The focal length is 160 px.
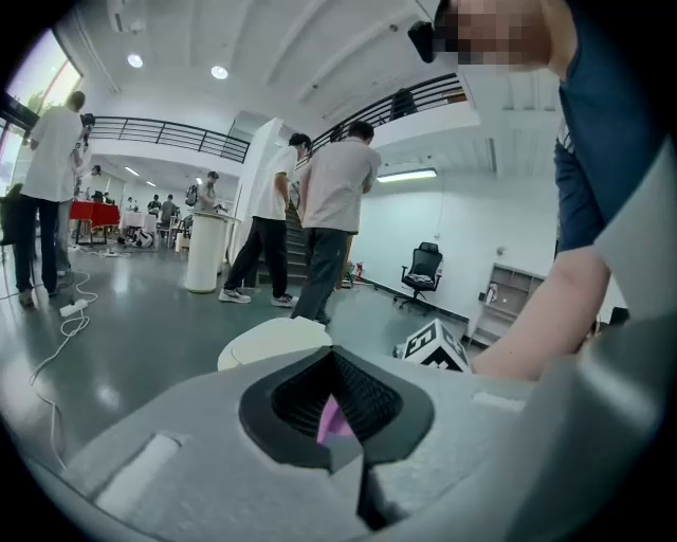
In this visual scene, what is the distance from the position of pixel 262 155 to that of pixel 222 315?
5.569 feet

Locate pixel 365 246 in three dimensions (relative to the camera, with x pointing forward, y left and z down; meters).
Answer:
(3.832, -0.726, -0.552)

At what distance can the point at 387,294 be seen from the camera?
3050 mm

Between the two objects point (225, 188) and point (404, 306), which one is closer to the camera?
point (404, 306)

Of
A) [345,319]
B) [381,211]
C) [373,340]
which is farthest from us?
[381,211]

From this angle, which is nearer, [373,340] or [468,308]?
[373,340]

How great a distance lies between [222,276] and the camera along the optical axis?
186.8 cm

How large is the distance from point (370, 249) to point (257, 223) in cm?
289.3

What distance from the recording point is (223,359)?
268 mm

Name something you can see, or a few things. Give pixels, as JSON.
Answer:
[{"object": "purple cloth", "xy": [330, 420]}]

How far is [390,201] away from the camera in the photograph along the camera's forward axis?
10.985ft

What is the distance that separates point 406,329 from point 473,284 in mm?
1542

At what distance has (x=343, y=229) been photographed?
32.92 inches

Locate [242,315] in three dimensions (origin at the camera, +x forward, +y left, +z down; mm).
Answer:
(1147, 742, 379)

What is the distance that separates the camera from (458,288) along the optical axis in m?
2.25

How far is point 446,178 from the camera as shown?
240.4 centimetres

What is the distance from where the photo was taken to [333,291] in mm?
2475

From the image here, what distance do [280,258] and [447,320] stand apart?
254.7cm
